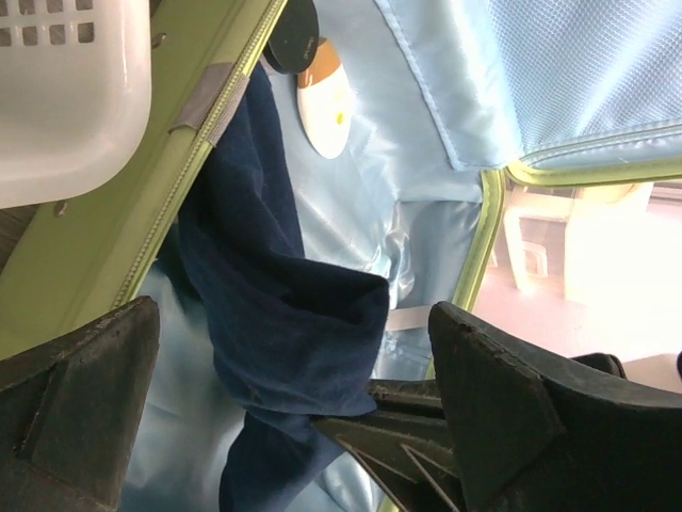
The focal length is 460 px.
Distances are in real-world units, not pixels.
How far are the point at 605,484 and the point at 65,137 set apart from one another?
165mm

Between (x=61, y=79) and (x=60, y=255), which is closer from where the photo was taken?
(x=61, y=79)

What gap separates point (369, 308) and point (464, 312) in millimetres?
36

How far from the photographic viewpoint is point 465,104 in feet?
1.373

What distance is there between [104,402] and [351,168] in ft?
1.280

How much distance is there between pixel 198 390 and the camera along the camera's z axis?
0.338 meters

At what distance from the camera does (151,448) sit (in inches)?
12.42

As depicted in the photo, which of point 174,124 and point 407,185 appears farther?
point 407,185

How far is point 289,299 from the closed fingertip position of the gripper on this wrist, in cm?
2.3

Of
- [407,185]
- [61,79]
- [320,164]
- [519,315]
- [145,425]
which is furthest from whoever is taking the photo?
[519,315]

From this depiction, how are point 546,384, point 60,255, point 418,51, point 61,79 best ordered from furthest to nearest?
1. point 418,51
2. point 60,255
3. point 61,79
4. point 546,384

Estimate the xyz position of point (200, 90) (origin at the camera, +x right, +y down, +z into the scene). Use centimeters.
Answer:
(-5.3, -6.2, 16.9)

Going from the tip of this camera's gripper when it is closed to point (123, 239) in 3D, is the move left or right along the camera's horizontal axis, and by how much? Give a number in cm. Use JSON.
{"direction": "left", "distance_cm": 6.0}

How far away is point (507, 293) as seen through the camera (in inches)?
29.38

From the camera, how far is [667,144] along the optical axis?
47.5 centimetres

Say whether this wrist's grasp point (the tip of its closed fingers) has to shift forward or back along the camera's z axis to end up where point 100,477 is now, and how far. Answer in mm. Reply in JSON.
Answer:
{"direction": "back", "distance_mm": 48}

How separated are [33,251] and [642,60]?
0.468 m

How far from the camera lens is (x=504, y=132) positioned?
0.455 meters

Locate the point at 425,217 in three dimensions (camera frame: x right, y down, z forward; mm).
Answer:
(101, -47, 571)

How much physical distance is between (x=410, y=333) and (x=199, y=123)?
40.0cm

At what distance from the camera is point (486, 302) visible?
0.753 meters

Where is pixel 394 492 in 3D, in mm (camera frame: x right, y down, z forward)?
(24, 105, 207)

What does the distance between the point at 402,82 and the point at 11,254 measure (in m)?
0.334

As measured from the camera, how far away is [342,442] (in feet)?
0.633

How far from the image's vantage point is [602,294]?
27.27 inches

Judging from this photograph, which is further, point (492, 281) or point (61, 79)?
point (492, 281)

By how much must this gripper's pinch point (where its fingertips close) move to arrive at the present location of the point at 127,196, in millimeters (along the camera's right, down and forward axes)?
(-64, -41, 17)
